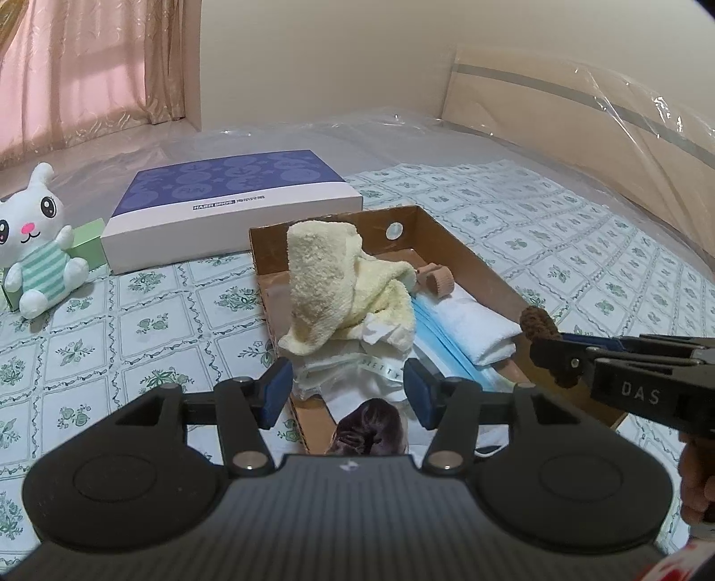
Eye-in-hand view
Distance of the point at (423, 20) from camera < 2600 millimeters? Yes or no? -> Yes
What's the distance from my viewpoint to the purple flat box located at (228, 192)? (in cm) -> 43.6 centimeters
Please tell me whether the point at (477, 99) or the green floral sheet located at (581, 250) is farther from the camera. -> The point at (477, 99)
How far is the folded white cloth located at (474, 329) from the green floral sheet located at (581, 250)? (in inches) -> 15.8 inches
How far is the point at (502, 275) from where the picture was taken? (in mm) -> 406 millimeters
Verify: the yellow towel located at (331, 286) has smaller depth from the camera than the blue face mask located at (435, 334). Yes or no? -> Yes
